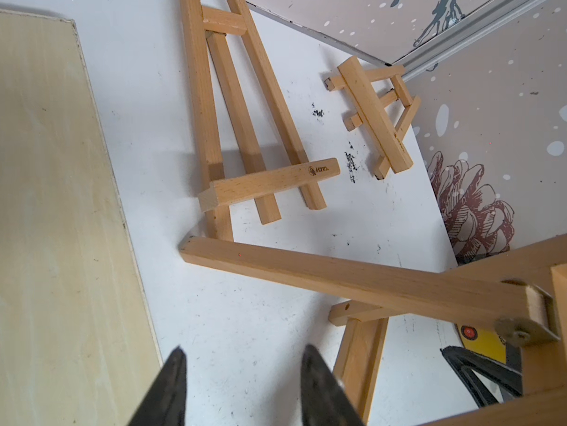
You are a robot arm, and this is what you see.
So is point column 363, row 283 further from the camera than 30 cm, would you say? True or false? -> False
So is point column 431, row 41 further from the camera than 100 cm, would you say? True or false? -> False
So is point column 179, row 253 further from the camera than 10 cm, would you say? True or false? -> True
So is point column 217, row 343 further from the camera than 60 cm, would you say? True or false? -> False
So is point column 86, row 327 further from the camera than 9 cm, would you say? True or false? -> True
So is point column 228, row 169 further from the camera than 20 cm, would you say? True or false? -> True
